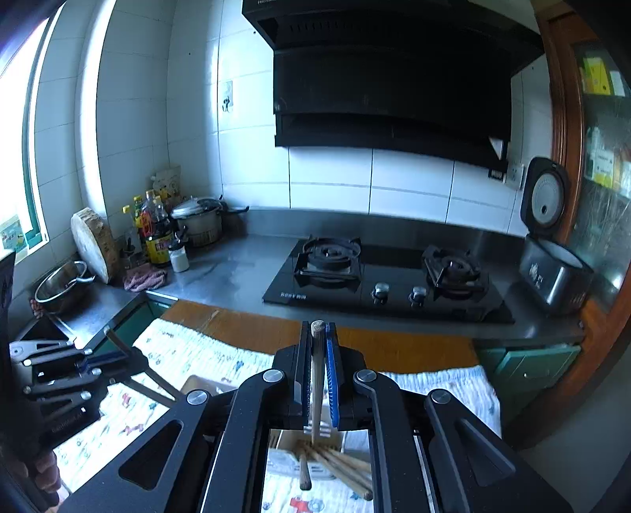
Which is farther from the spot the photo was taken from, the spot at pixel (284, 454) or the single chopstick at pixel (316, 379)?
The spot at pixel (284, 454).
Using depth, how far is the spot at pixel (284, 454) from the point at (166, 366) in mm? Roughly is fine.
365 millimeters.
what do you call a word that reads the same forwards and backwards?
a palindrome
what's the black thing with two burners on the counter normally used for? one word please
cooking
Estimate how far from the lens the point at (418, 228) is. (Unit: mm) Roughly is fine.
901 millimeters.
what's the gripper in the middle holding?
a thin wooden stick
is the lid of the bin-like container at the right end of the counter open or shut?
the lid is open, standing upright.
